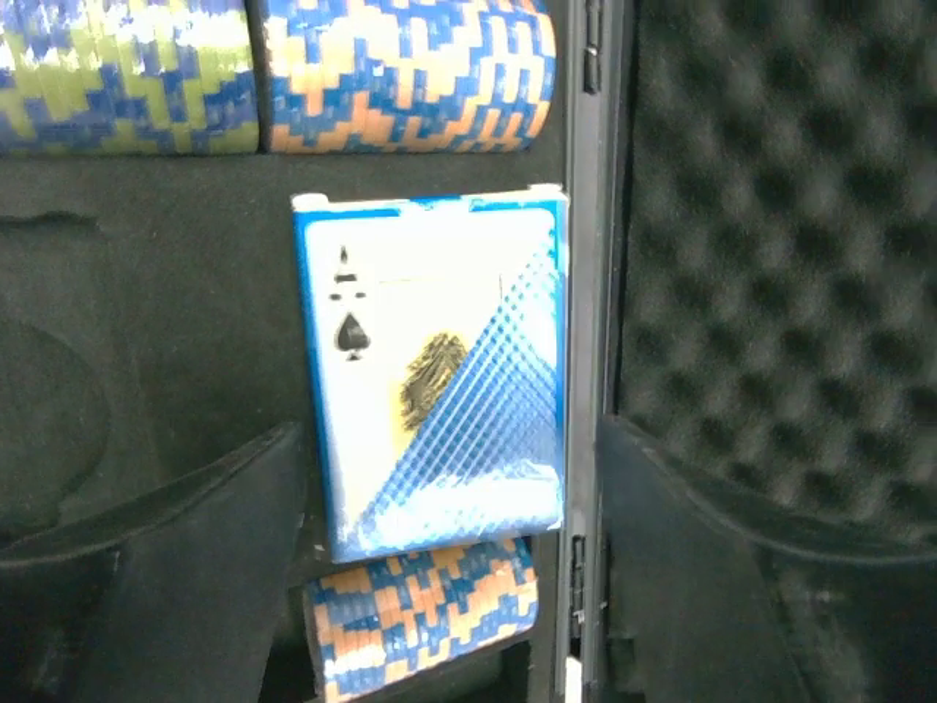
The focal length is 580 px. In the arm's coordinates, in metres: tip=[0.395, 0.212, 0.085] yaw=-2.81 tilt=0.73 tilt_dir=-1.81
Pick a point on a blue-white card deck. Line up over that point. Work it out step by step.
Blue-white card deck: at (441, 382)
Where the gripper would land: (438, 420)
Error right in the image ≈ 0.000 m
Error up in the image ≈ 0.010 m
Image right, in the arm's axes = (cos(yaw), sin(yaw)) = (cos(-2.81), sin(-2.81)) = (-0.946, -0.326)
Image up, in the arm's axes = (-sin(yaw), cos(yaw)) = (0.326, -0.946)
Move = error right × image right + error up × image up = 0.000 × (-0.946, -0.326) + 0.010 × (0.326, -0.946) = (0.003, -0.009) m
New position = tip + move = (0.395, 0.212) + (0.003, -0.009) = (0.398, 0.203) m
Distance to move = √(0.003² + (-0.009)²) = 0.009 m
Already lined up (within 0.02 m)? 0.009 < 0.02, so yes
